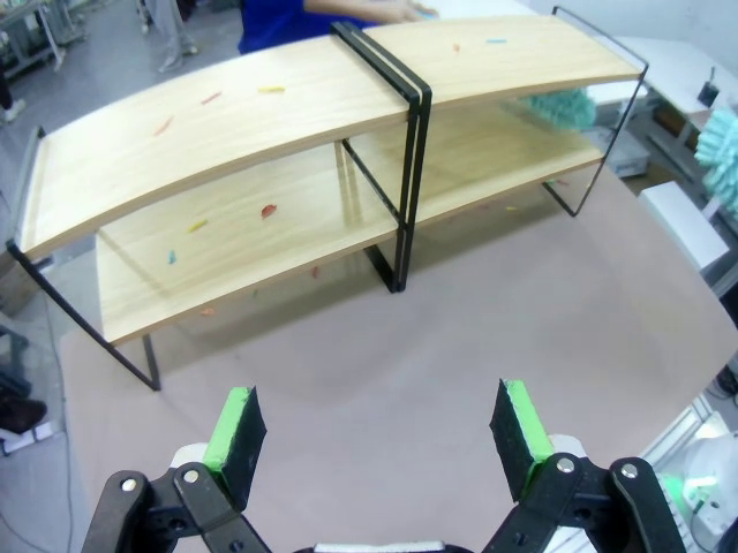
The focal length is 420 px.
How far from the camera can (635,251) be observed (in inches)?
28.47

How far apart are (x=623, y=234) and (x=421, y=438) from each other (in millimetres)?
582

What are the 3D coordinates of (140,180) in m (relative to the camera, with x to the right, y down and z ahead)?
(-0.206, -0.092, 0.332)

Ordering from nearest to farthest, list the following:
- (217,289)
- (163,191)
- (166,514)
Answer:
1. (166,514)
2. (163,191)
3. (217,289)

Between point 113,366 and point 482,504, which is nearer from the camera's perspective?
point 482,504

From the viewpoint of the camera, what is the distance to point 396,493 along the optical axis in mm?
508

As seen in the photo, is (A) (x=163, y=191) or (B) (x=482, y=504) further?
(B) (x=482, y=504)

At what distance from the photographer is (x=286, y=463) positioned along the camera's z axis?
1.726ft

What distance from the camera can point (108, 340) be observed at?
0.438 meters

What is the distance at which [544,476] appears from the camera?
86mm

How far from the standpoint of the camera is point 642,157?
170.6 centimetres

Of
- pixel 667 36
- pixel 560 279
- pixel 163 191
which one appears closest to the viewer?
pixel 163 191

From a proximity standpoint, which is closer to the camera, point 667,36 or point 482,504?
point 482,504

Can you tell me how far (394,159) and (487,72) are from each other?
0.210 meters

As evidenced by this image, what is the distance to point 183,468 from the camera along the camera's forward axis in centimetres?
8.8

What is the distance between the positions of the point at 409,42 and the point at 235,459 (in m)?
0.507

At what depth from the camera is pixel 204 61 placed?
2.270m

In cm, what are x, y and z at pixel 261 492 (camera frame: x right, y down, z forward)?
(-14.5, 28.3, 50.3)

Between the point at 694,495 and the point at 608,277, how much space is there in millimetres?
495

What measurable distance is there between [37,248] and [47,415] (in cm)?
134.7

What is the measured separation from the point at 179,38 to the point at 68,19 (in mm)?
1897

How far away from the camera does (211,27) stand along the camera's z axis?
258.5 cm

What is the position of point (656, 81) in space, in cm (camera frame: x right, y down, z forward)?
(106.0, -74.3, 115.2)
